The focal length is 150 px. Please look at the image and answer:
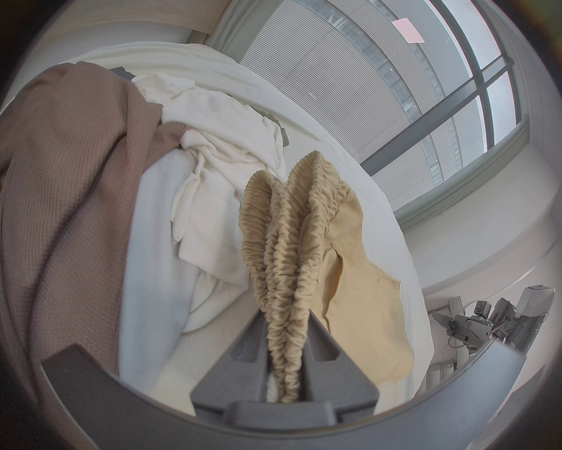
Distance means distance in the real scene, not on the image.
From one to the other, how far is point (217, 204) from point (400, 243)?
96.1 cm

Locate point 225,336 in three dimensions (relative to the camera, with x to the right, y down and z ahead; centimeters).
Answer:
(-4.2, 8.5, 9.5)

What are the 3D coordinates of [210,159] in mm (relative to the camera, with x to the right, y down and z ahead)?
(-58, -55, 114)

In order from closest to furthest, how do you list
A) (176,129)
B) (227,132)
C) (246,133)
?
(176,129), (227,132), (246,133)

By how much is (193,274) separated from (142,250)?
37 mm

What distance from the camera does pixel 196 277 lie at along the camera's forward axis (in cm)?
9.3

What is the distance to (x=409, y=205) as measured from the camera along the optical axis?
1.36m

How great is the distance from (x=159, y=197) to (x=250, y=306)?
11.0 cm

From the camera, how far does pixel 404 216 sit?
140.4cm

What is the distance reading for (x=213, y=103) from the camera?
0.495 feet

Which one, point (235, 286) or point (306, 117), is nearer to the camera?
point (235, 286)

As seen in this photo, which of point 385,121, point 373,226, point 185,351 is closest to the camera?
point 185,351

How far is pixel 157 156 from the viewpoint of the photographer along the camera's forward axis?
0.286ft

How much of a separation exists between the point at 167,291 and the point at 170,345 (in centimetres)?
3.6

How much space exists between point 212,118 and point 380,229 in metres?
0.60

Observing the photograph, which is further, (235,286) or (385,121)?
(385,121)

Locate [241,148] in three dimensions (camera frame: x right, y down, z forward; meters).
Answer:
(-0.039, -0.077, 0.140)

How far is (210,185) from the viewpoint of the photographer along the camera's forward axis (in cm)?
10.6

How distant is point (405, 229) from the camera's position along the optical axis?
1.56 meters

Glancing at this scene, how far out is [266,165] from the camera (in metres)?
0.16

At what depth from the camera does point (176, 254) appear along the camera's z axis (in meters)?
0.09

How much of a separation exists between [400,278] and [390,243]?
154mm

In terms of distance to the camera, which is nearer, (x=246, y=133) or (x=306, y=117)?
(x=246, y=133)
